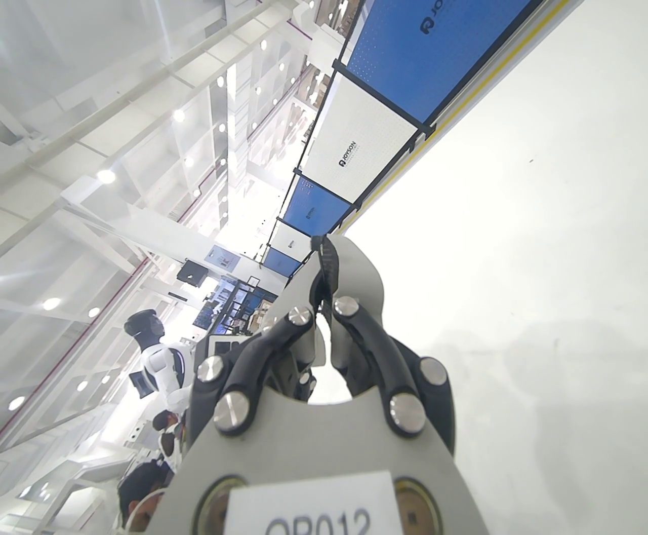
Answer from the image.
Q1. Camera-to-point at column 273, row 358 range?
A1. Roughly 0.08 m

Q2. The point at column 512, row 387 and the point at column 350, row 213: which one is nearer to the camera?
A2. The point at column 512, row 387

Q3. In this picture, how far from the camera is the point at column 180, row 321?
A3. Roughly 5.69 m

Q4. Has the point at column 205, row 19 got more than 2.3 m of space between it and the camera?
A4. Yes

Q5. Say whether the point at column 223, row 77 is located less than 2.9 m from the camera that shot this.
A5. No

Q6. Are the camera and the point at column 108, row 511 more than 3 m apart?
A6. Yes

